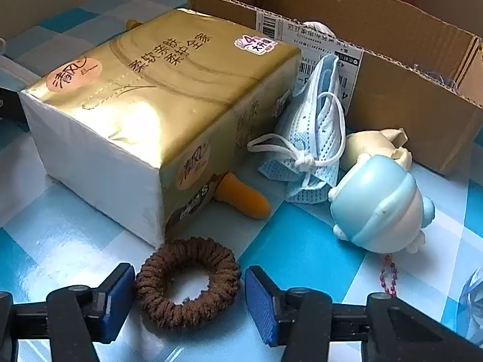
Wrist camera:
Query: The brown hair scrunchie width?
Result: 43 mm
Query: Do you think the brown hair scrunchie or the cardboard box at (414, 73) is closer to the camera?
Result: The brown hair scrunchie
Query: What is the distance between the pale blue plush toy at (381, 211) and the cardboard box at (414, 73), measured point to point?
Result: 97 mm
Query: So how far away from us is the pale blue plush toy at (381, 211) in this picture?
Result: 148 mm
